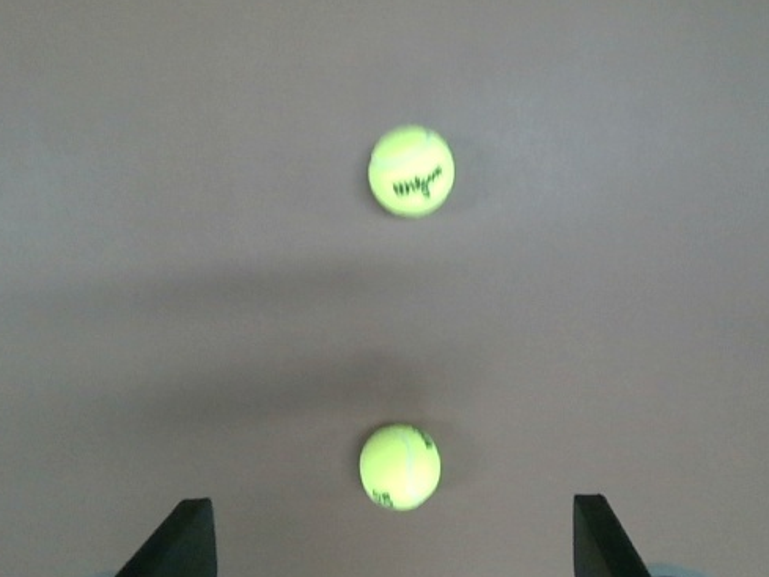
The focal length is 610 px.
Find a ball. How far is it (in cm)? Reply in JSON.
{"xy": [411, 169], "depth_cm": 45.5}
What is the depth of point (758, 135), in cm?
52.0
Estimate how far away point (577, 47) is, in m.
0.50
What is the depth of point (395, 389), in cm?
53.8
